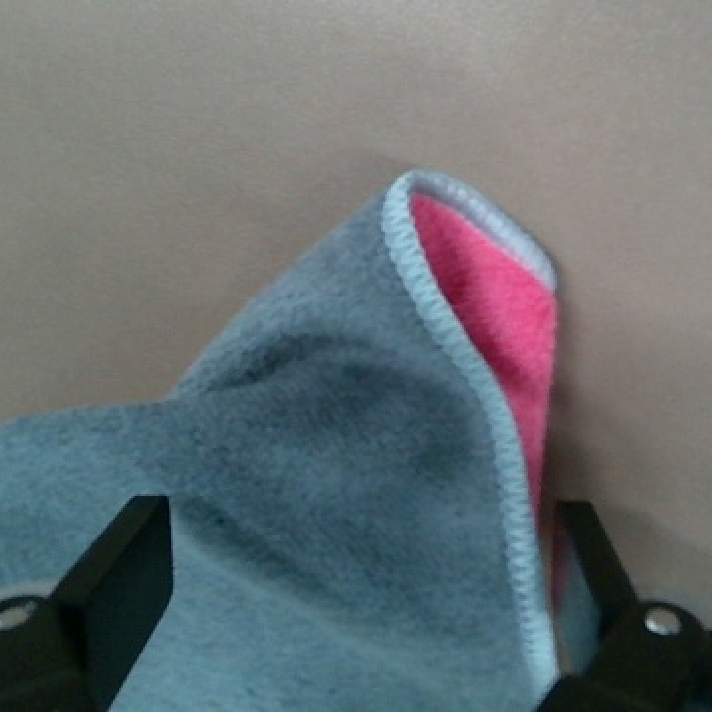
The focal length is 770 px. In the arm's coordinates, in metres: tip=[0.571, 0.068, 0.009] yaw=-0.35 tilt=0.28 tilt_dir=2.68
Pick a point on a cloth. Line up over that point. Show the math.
Cloth: at (338, 482)
Spot straight below the gripper: (368, 524)
Offset right in the image ~ -0.003 m
Offset up in the image ~ 0.012 m
Image right, in the arm's axes = (cos(yaw), sin(yaw)) = (cos(-0.35), sin(-0.35)) = (0.939, -0.343)
Image up, in the arm's axes = (-sin(yaw), cos(yaw)) = (0.343, 0.939)
Move = offset right * image right + offset up * image up = -0.003 * (0.939, -0.343) + 0.012 * (0.343, 0.939) = (0.001, 0.012) m
Goal = tip + move = (0.571, 0.068) + (0.001, 0.012) = (0.572, 0.080) m
Length of the move = sqrt(0.001**2 + 0.012**2) = 0.012 m
Lined up already (within 0.02 m)? 0.012 < 0.02, so yes
